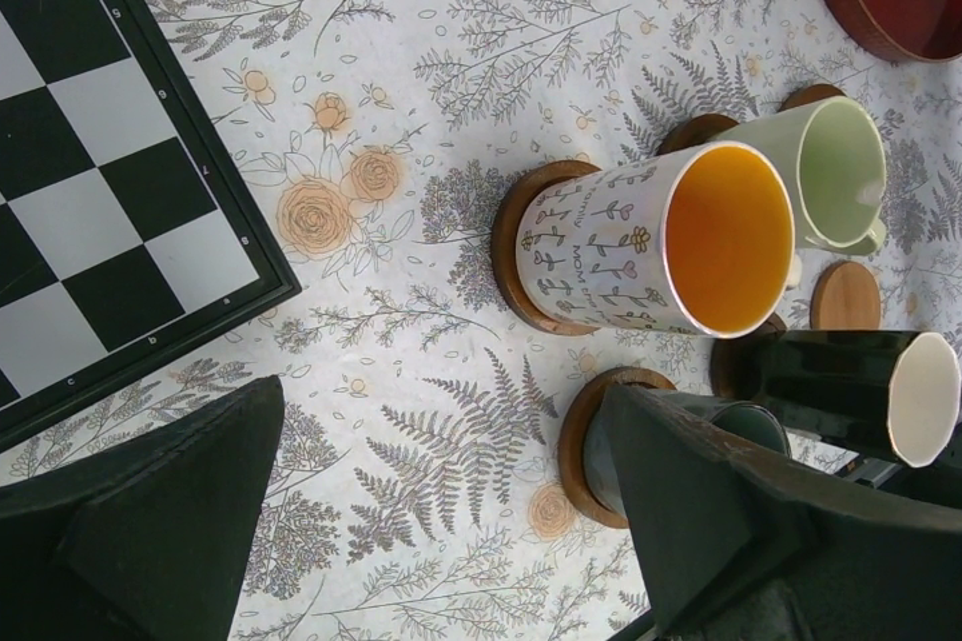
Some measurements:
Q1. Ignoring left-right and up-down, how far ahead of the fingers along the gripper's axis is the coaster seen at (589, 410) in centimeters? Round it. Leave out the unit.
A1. 12

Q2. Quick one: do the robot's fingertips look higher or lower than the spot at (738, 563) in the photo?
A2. Higher

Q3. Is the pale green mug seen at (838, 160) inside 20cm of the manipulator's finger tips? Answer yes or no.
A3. No

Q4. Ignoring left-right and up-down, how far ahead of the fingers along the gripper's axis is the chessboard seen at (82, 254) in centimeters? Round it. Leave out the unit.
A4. 9

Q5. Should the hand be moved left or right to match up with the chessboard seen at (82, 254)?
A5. left

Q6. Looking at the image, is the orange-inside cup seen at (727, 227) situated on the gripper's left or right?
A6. right

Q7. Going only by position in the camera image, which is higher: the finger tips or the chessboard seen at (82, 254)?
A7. The chessboard seen at (82, 254)

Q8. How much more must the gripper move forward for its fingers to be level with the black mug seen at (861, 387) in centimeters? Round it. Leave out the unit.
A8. 11

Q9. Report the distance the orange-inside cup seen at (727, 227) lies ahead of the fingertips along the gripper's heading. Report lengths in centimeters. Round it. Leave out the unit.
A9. 14

